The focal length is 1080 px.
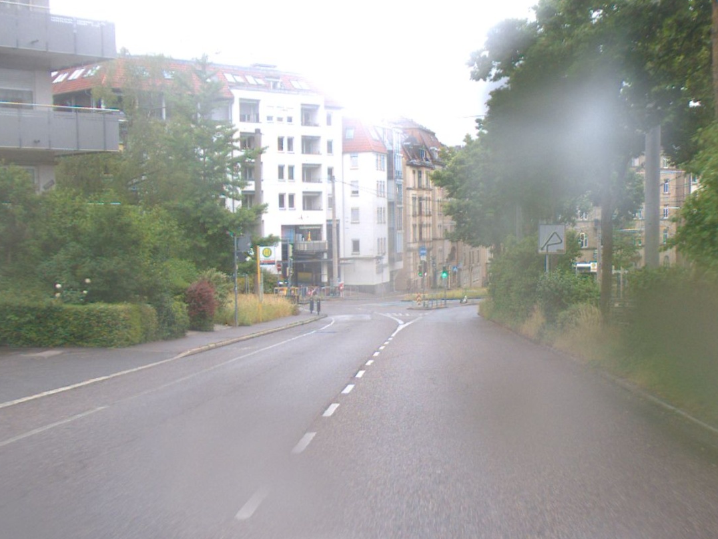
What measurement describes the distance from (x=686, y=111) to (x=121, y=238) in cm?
1571

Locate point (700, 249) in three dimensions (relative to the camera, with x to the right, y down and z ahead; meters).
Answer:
(4.20, -0.24, 12.97)

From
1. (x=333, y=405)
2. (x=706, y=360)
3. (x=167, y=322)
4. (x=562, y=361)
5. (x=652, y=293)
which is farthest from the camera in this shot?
(x=167, y=322)

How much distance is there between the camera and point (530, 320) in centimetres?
3435

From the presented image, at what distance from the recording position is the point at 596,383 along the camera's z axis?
17.1 m

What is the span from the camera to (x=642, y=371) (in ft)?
53.6

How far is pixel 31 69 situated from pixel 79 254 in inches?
307

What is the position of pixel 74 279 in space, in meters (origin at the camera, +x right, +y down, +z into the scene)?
(-7.56, 0.26, 29.52)

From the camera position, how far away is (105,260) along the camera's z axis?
2959 centimetres

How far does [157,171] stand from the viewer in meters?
65.3

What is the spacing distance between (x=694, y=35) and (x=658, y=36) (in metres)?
0.61

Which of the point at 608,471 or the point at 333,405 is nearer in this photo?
the point at 608,471

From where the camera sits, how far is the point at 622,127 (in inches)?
1011

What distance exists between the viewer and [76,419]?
45.6ft

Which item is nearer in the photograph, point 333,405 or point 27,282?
point 333,405

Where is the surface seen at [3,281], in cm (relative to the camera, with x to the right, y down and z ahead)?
(-939, 32, 2953)

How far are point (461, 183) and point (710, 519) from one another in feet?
154

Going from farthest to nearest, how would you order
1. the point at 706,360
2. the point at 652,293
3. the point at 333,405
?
1. the point at 652,293
2. the point at 333,405
3. the point at 706,360

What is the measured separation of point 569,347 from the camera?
78.1 feet

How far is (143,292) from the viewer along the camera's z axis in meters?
30.9

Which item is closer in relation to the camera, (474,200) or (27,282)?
(27,282)

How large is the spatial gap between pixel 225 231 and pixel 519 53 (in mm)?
36402

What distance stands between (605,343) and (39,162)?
2032cm
